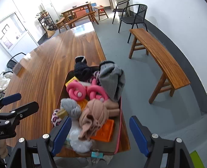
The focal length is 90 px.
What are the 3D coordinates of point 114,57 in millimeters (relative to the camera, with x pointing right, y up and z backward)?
(183, 436, -1470)

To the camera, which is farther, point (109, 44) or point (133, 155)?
point (109, 44)

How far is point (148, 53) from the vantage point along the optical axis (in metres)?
1.386

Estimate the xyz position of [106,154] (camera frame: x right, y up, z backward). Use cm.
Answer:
(0.8, -15.2, -16.1)

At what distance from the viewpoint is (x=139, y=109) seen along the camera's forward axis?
3.109 feet

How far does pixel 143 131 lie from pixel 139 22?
6.050 ft

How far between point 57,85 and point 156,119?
0.978 meters

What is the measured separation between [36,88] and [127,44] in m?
1.659

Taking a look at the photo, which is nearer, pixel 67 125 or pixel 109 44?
pixel 67 125

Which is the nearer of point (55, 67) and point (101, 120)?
point (101, 120)

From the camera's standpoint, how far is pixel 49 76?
40.0cm

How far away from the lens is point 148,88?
3.482 ft

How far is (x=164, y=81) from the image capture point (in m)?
0.715

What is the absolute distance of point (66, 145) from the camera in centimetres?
16.1

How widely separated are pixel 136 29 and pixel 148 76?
0.681 metres

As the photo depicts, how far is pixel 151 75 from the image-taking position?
1.149m

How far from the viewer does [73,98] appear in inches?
8.38
